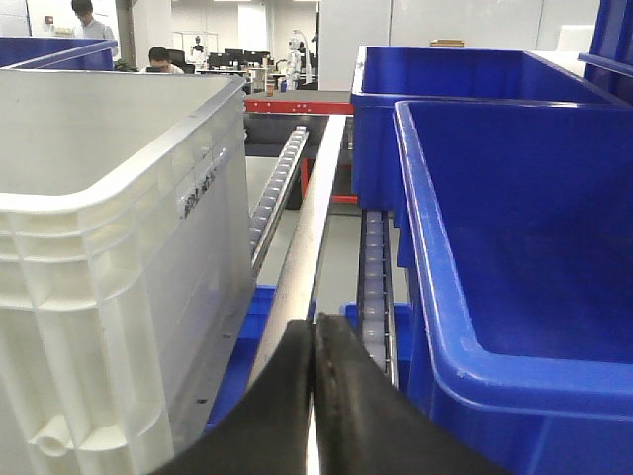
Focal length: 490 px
1. Does point (368, 412) or point (183, 387) sit farther from the camera?
point (183, 387)
2. Q: distance between point (17, 317) and point (257, 459)? I need it in mm. Number only.
196
3. Along the viewing direction, how far away is point (175, 451)? I need it in mm. Number only.
334
4. What's the z-distance of point (17, 317) from the camera? I need it in mm. Number only.
216
5. How much distance separates the camera from point (117, 178)? I need it in mm. Number only.
226
6. Of point (257, 459) and point (417, 239), is the latter farther from the camera? Return a boolean.
True
